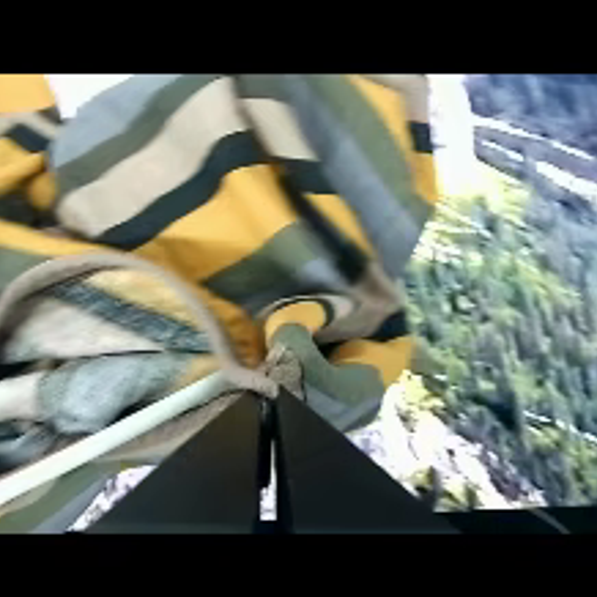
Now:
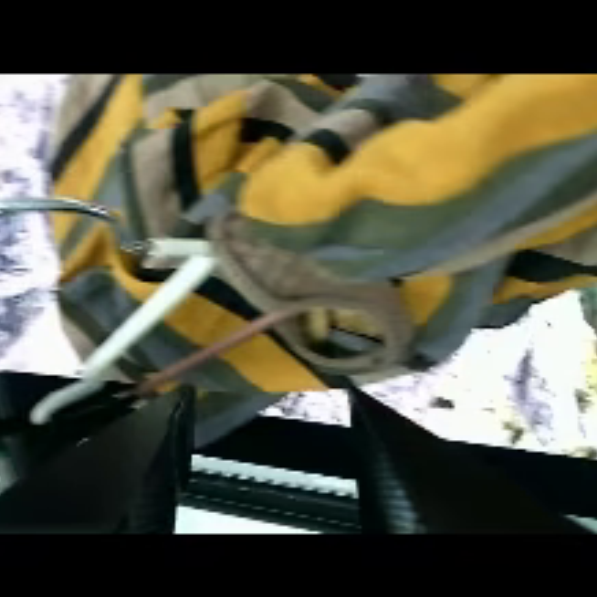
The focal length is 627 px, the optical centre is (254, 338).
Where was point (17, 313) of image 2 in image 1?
out of view
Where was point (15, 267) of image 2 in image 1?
out of view
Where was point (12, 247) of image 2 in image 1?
out of view
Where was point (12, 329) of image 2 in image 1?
out of view
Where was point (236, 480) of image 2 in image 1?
out of view
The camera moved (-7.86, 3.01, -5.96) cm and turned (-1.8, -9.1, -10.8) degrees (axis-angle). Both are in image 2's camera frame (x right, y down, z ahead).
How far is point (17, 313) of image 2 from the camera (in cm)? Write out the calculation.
In image 1: out of view, so can't triangulate
Estimated depth ≈ 56.3 cm
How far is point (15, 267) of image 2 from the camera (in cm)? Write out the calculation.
In image 1: out of view, so can't triangulate
Estimated depth ≈ 56.3 cm
